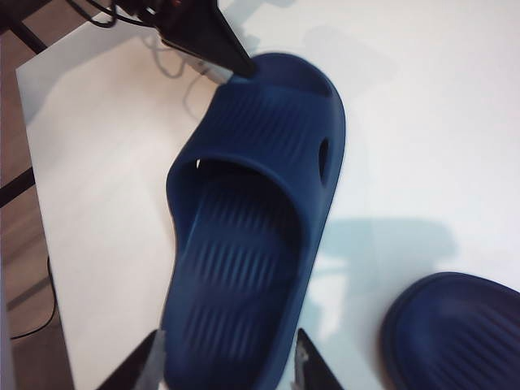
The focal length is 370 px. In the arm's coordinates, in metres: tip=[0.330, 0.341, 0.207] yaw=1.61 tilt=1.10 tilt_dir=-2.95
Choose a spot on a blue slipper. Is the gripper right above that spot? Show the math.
Blue slipper: at (246, 186)
Going straight down, the gripper lands at: (324, 380)
Gap right in the image ≈ -0.048 m
Gap up in the image ≈ 0.131 m
Image right, in the arm's axes = (cos(yaw), sin(yaw)) = (cos(1.61), sin(1.61)) = (-0.039, 0.999)
Image up, in the arm's axes = (-sin(yaw), cos(yaw)) = (-0.999, -0.039)
Move = gap right × image right + gap up × image up = -0.048 × (-0.039, 0.999) + 0.131 × (-0.999, -0.039) = (-0.129, -0.053) m
Goal = tip + move = (0.330, 0.341) + (-0.129, -0.053) = (0.201, 0.288) m
Length of the move = √((-0.129)² + (-0.053)²) = 0.139 m
Lined up (within 0.02 m)? 0.139 ≥ 0.02, so no
